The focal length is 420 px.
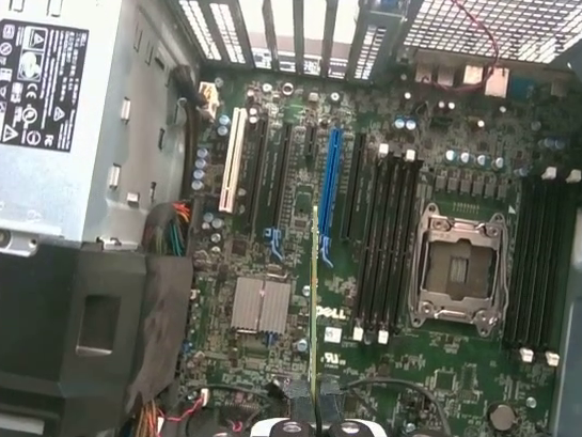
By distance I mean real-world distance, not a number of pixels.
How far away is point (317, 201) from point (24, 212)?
0.213m

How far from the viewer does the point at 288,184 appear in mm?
357

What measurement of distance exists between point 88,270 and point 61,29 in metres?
0.125

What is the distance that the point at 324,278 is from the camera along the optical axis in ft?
1.147

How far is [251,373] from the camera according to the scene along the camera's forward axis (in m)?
0.344

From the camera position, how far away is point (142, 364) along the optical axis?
246mm

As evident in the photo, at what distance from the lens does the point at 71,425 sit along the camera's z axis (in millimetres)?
212

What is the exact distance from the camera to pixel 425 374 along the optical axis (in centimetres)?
34.1

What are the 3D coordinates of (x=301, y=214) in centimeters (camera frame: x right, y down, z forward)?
(0.9, -0.3, 35.5)

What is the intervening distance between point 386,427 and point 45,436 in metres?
0.244

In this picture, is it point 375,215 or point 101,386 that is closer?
point 101,386

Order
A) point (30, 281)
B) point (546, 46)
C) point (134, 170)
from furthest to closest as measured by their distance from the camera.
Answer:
point (546, 46), point (134, 170), point (30, 281)

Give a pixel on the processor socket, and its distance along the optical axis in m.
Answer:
(459, 267), 0.344 m

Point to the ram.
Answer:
[315,296]

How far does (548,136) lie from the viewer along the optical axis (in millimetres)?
355

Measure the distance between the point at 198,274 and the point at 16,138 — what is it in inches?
6.84

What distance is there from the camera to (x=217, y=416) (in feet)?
1.120

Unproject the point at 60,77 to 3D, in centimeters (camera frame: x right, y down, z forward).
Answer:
(-11.8, -7.2, 21.7)

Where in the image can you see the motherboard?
[453, 353]

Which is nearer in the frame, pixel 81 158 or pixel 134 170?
pixel 81 158
